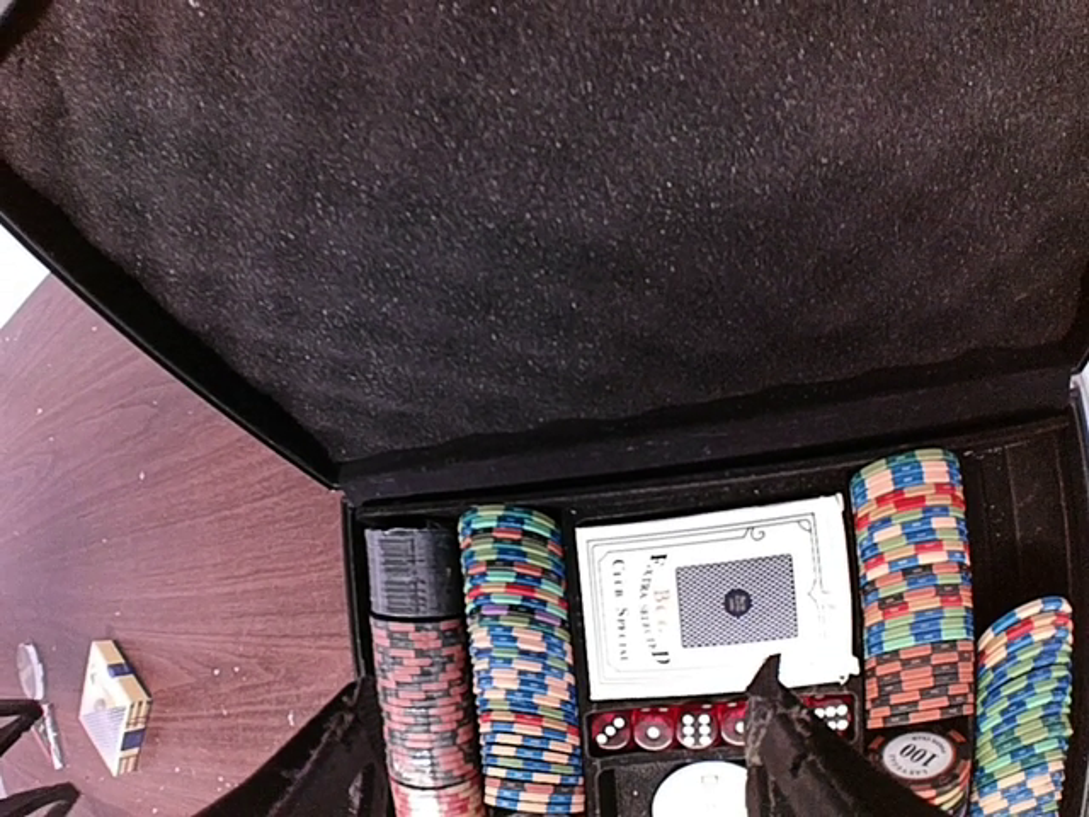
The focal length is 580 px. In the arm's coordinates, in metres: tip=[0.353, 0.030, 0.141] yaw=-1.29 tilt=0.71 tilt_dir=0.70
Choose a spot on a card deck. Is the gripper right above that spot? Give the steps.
Card deck: at (715, 596)
Spot straight below the gripper: (660, 627)
Offset right in the image ≈ 0.019 m
Offset up in the image ≈ 0.010 m
Image right, in the arm's axes = (cos(yaw), sin(yaw)) = (cos(-1.29), sin(-1.29)) = (0.277, -0.961)
Image up, in the arm's axes = (-sin(yaw), cos(yaw)) = (0.961, 0.277)
Move = offset right · image right + offset up · image up = 0.019 · (0.277, -0.961) + 0.010 · (0.961, 0.277) = (0.015, -0.015) m
New position = tip + move = (0.353, 0.030) + (0.015, -0.015) = (0.368, 0.015) m
Distance to move = √(0.015² + (-0.015)²) = 0.021 m
Lined up (within 0.02 m)? 0.021 ≥ 0.02, so no
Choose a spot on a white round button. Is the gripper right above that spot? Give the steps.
White round button: at (706, 792)
Spot straight below the gripper: (660, 627)
Offset right in the image ≈ 0.014 m
Offset up in the image ≈ -0.073 m
Image right, in the arm's axes = (cos(yaw), sin(yaw)) = (cos(-1.29), sin(-1.29)) = (0.277, -0.961)
Image up, in the arm's axes = (-sin(yaw), cos(yaw)) = (0.961, 0.277)
Move = offset right · image right + offset up · image up = 0.014 · (0.277, -0.961) + (-0.073) · (0.961, 0.277) = (-0.066, -0.034) m
New position = tip + move = (0.353, 0.030) + (-0.066, -0.034) = (0.287, -0.004) m
Distance to move = √((-0.066)² + (-0.034)²) = 0.074 m
Lined up (within 0.02 m)? 0.074 ≥ 0.02, so no
